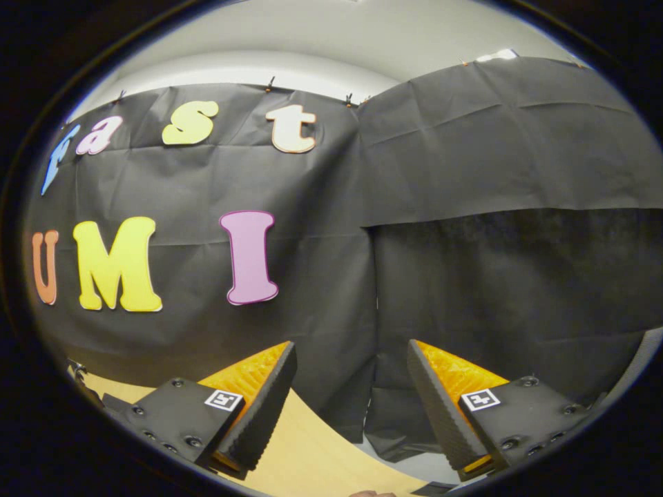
Measured from the camera, the closer of pixel 356,371 and pixel 168,233 is pixel 168,233.
Of pixel 404,176 and pixel 371,274, the one with the larger depth is pixel 371,274.
The estimated depth of pixel 296,149 from the camera is 892 mm.
Checking pixel 334,136 against pixel 445,210, the farther from the camera turns out to be pixel 334,136.
